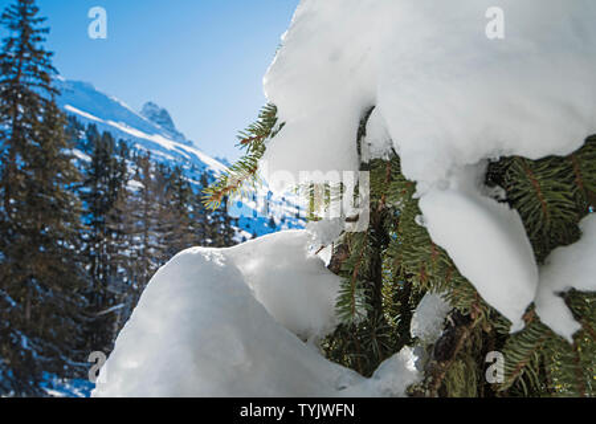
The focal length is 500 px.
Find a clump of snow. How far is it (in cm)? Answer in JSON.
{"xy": [239, 329], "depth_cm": 72.2}
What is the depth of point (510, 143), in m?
0.718
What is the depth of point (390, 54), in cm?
72.2
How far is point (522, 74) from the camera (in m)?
0.717
